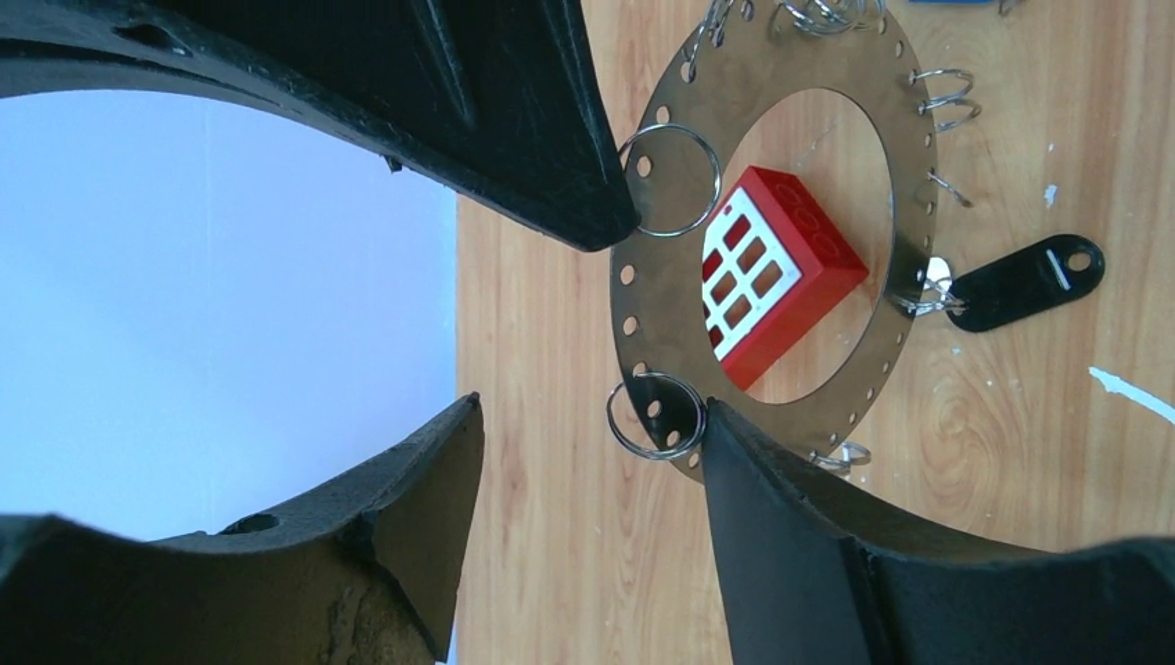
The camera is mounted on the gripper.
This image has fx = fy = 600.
Width-wise, the black tag comes in at 0.021 m.
The distance between the lens and the black tag is 0.199 m.
